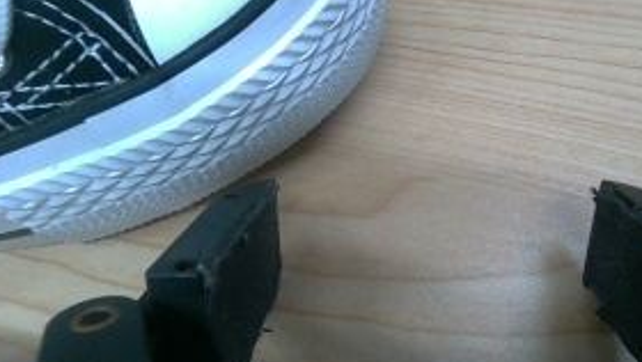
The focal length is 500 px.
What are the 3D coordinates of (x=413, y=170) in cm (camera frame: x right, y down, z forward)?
(2.2, -0.2, 11.8)

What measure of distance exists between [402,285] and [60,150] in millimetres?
67

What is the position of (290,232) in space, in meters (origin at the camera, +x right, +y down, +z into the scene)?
(-0.007, 0.012, 0.113)

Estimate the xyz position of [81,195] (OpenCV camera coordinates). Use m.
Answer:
(-0.042, 0.003, 0.094)

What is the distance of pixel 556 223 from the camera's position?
0.348 ft

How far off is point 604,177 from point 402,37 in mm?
66

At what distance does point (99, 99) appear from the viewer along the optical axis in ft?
0.288

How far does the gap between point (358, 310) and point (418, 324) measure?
0.013 m

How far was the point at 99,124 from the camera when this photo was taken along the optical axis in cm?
8.8

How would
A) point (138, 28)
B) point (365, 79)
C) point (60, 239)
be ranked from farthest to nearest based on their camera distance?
point (365, 79), point (60, 239), point (138, 28)

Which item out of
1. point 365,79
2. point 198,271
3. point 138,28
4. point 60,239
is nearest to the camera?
point 198,271

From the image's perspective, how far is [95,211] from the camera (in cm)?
9.9

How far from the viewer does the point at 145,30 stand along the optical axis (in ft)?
0.290

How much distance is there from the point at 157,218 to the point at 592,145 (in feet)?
0.344

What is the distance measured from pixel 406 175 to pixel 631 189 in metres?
0.050

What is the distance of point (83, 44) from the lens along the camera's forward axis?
8.7cm

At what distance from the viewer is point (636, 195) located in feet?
0.249

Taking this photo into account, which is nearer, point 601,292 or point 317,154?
point 601,292

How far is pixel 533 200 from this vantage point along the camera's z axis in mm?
110

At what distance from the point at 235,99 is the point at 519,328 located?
7.0cm

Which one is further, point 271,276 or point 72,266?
point 72,266

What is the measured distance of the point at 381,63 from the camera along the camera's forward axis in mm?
137

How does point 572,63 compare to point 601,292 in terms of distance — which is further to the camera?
point 572,63
